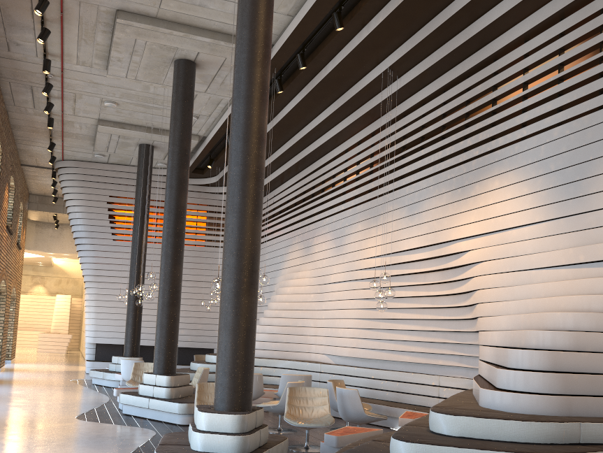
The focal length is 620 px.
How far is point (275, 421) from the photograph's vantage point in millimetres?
10103

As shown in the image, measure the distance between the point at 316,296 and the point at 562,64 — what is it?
7197mm

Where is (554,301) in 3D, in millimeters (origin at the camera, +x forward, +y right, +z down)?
(6224, 2579, 766)

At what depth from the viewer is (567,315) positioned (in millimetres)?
5643

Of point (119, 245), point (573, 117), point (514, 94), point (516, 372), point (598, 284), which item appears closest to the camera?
point (516, 372)

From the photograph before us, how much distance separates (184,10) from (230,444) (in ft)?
21.6

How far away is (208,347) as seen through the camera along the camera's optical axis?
59.2 ft

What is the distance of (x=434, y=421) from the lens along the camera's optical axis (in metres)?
4.82

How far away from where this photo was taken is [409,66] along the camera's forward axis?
959cm

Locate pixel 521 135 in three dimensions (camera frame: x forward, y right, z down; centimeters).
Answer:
(755, 266, -109)

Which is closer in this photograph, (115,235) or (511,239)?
(511,239)

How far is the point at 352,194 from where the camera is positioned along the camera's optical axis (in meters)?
12.0

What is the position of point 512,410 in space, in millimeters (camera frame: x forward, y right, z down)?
(5005, 1756, 1529)

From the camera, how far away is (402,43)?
926 centimetres

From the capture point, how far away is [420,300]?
9.85 meters

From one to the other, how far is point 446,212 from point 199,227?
11.1 metres

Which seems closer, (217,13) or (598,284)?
(598,284)

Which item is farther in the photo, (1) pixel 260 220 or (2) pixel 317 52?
(2) pixel 317 52

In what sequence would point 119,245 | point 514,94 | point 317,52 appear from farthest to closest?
1. point 119,245
2. point 514,94
3. point 317,52

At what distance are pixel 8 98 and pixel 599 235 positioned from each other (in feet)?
39.4

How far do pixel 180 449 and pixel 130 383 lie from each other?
245 inches

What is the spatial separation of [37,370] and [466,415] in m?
16.4

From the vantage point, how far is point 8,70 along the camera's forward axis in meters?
11.9
